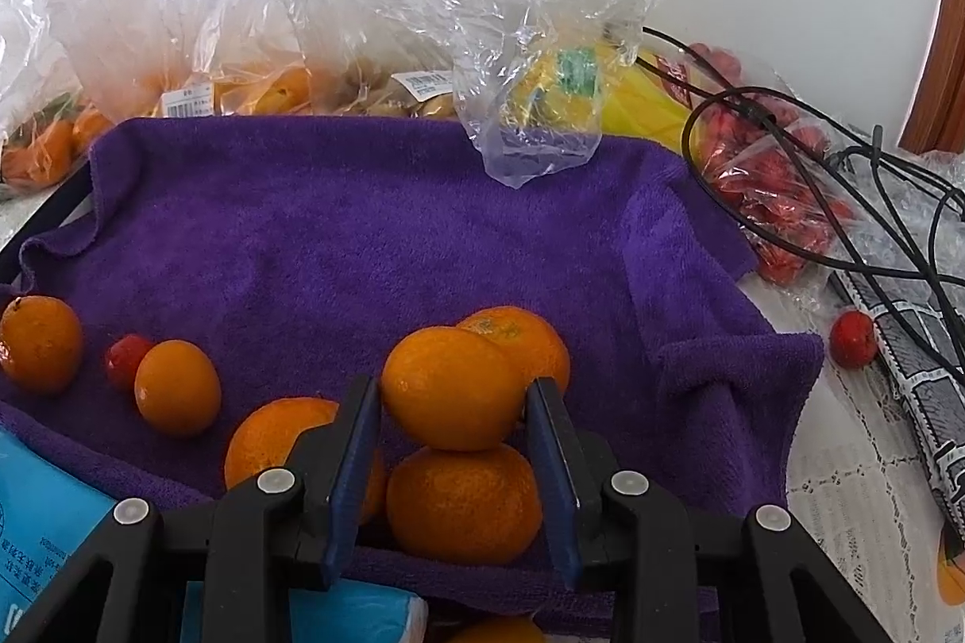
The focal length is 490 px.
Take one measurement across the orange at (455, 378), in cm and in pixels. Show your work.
Real size ≈ 2.9 cm
Edges: (438, 447), (467, 330)
Size in the image = sqrt((467 - 438)^2 + (447 - 330)^2) = 121 px
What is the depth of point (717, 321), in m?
0.15
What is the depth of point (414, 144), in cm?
24.9
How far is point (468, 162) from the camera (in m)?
0.25
